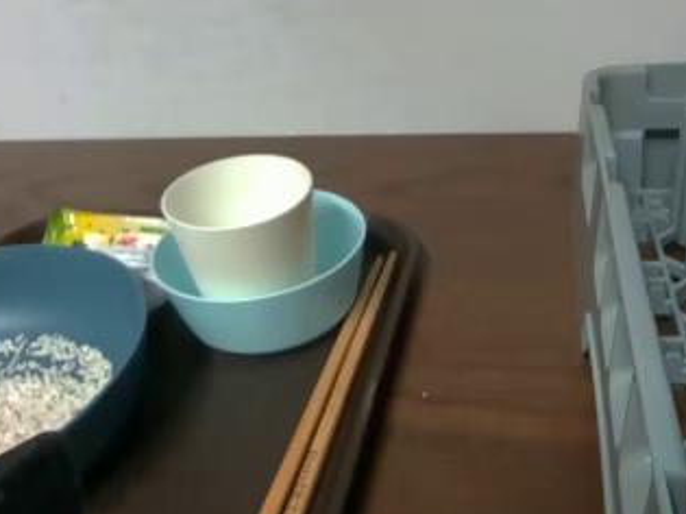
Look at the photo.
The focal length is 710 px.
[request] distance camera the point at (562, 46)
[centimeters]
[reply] 55 cm from the camera.
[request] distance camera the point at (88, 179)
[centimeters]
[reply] 63 cm from the camera.
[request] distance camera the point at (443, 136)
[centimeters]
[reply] 61 cm from the camera.
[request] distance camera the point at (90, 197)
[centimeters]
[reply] 60 cm from the camera.
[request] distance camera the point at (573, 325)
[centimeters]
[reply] 37 cm from the camera.
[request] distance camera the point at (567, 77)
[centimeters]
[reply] 57 cm from the camera.
